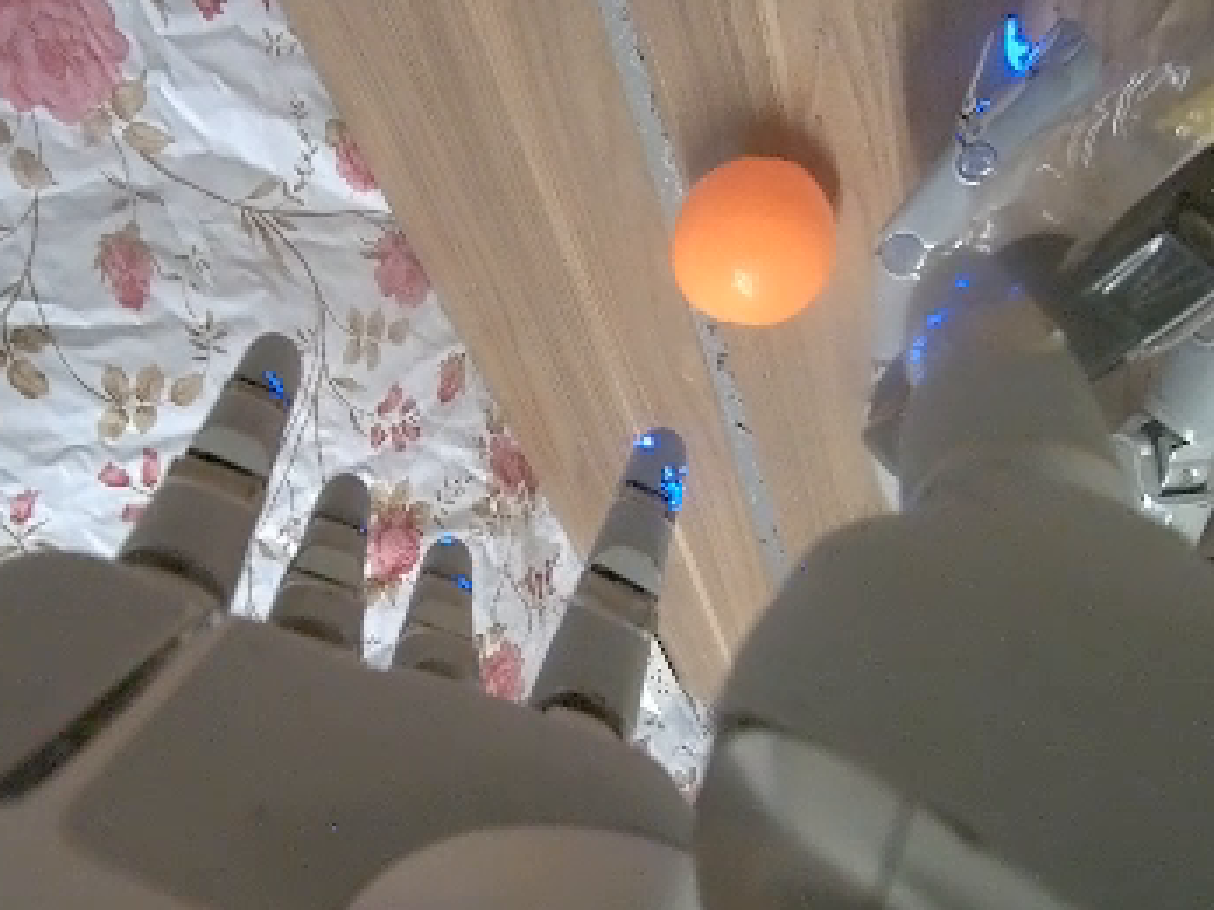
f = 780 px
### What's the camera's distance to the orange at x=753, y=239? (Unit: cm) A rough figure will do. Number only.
35

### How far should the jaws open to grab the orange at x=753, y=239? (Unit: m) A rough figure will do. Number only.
0.07

